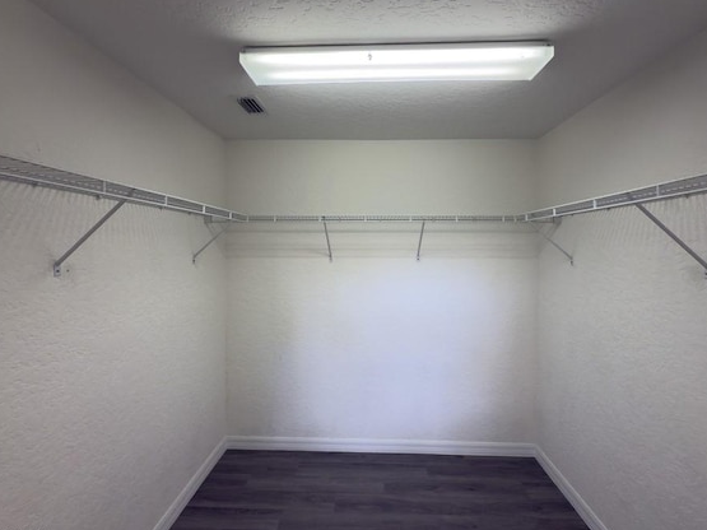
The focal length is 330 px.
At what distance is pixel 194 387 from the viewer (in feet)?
7.03

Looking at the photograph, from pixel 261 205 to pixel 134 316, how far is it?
1.22m

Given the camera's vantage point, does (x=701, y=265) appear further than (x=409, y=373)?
No

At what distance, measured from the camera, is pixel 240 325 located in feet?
8.47

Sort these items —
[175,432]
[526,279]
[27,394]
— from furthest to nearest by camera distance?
[526,279] > [175,432] > [27,394]

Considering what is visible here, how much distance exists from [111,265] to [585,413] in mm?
2570

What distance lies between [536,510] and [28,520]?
2.43 metres

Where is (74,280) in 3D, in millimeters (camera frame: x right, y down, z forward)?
(-1068, 57, 1281)

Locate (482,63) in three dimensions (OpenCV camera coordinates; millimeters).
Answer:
(532, -837, 1305)

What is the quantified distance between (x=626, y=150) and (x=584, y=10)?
790 mm

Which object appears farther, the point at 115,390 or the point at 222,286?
the point at 222,286

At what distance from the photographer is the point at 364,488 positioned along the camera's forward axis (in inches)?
87.1

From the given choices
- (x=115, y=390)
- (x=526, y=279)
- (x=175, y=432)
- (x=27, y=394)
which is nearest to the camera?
(x=27, y=394)

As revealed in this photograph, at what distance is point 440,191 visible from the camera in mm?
2467

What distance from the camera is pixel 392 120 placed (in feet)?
6.71

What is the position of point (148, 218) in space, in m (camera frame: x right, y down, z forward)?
(-1.04, -0.24, 1.68)

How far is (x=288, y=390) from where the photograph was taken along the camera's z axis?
259 cm

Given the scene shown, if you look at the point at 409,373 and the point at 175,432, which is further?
the point at 409,373

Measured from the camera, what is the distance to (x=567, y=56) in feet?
4.40

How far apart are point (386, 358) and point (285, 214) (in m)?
1.35

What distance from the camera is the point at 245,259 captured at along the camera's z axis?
256 centimetres

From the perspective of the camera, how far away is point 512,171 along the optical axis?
2436 millimetres

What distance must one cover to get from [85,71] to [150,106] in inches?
14.7
